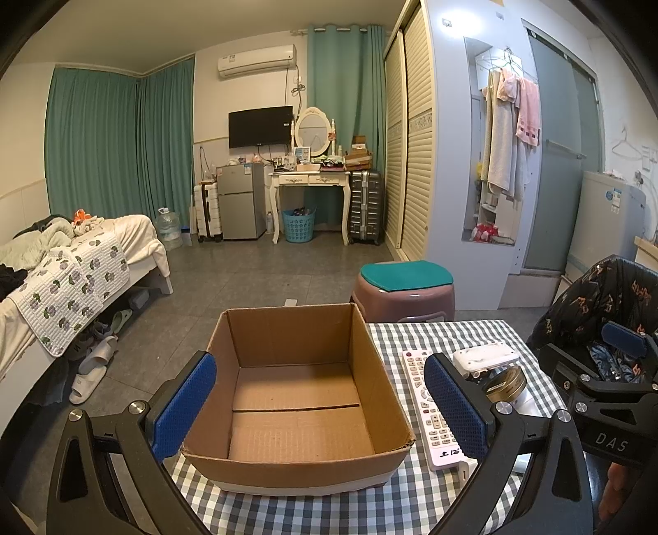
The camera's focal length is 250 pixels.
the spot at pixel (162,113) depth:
93.3 inches.
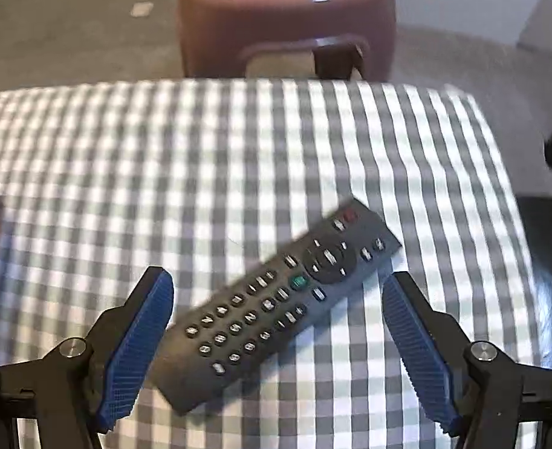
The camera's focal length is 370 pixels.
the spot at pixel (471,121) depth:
10.1 inches.
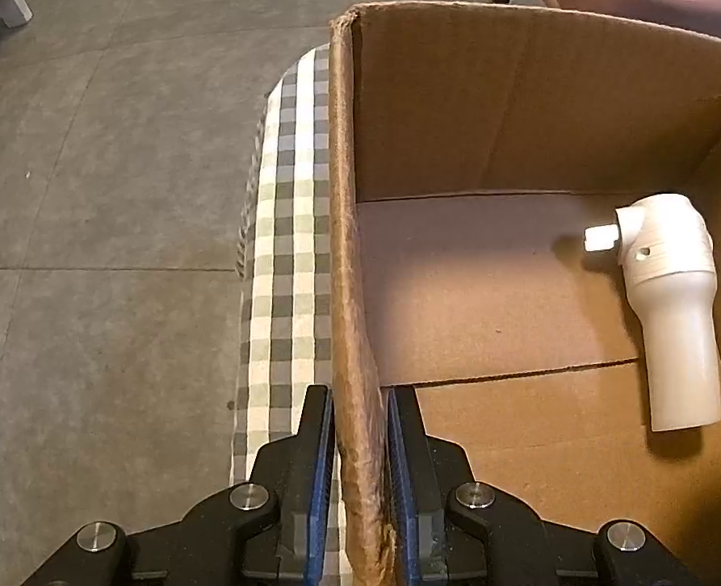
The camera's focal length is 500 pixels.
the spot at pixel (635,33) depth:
5.4 inches.
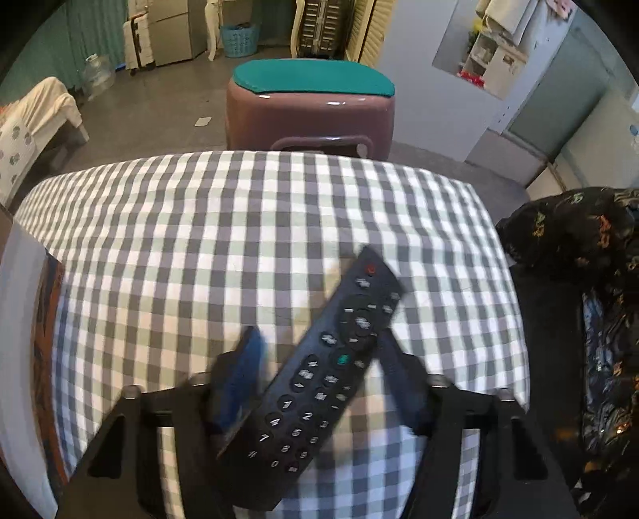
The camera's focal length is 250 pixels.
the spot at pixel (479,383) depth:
4.9 inches.
